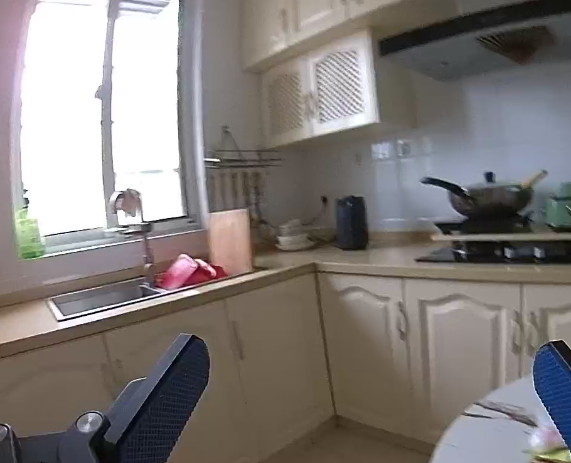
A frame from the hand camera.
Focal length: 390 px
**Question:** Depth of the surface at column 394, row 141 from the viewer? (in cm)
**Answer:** around 188.5 cm

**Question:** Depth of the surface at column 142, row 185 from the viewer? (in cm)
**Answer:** around 188.3 cm

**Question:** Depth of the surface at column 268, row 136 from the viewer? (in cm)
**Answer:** around 214.4 cm

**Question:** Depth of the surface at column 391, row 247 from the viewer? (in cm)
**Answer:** around 164.3 cm

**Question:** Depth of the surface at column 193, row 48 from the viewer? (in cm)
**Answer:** around 197.2 cm

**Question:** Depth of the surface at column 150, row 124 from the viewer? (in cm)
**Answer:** around 192.2 cm

